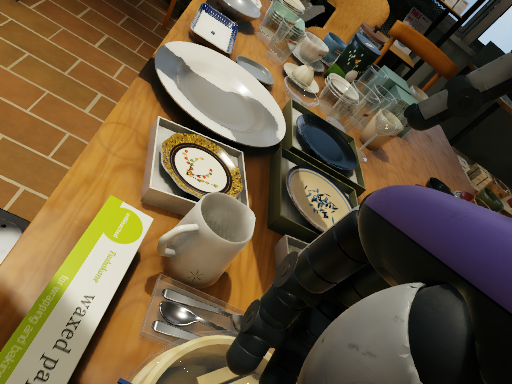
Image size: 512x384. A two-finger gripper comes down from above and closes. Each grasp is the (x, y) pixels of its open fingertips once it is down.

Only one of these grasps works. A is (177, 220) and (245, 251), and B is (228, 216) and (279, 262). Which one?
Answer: A

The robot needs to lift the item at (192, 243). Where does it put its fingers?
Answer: [[181, 210], [241, 261]]

